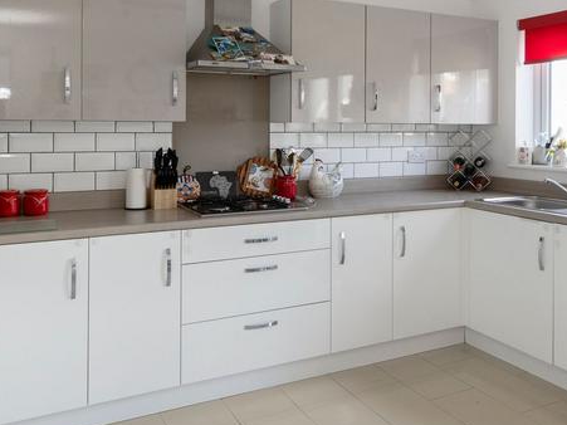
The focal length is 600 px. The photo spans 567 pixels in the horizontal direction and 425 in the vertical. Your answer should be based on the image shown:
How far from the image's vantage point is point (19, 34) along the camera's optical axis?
281cm

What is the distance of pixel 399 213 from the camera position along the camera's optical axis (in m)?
3.52

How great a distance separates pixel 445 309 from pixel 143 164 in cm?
202

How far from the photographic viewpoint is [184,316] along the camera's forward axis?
304cm

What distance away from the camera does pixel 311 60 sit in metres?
3.51

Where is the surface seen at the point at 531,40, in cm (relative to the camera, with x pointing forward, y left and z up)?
(394, -173, 120)

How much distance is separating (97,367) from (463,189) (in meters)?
2.73

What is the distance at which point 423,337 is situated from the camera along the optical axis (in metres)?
3.79

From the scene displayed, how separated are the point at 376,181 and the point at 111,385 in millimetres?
2149

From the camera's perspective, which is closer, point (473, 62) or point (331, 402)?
point (331, 402)

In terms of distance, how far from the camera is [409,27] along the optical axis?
3777 millimetres

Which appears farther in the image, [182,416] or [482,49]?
[482,49]

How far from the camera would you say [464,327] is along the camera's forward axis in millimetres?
3936

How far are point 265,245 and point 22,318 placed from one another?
45.9 inches

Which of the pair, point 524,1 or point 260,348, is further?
point 524,1

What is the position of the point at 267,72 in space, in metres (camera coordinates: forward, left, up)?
(3.59, 0.10, 0.87)

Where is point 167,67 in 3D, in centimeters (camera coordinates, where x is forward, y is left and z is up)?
(314, 61, 78)

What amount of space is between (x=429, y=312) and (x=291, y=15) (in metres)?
1.97

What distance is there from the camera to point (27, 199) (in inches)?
122

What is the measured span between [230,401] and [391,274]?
1.13m

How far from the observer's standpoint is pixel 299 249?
3.28 m
